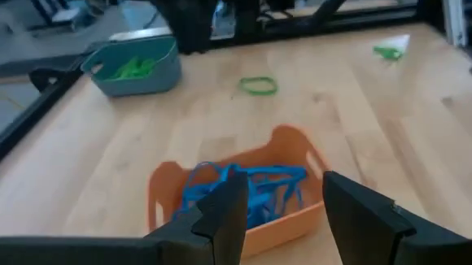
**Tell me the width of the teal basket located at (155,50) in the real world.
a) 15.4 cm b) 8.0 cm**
a

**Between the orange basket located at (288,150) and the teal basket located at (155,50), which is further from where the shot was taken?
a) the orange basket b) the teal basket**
b

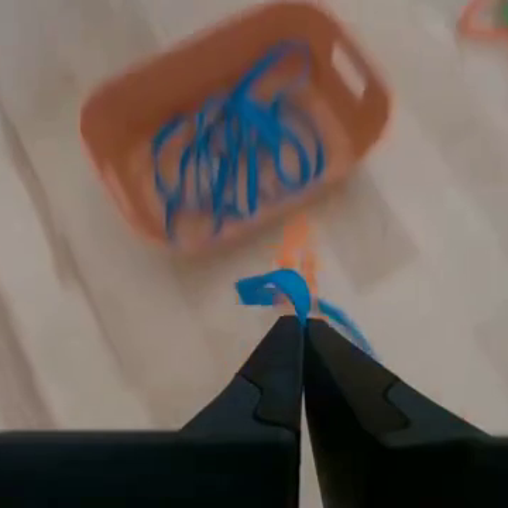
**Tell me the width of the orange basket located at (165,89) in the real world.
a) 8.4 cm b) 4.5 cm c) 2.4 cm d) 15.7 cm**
d

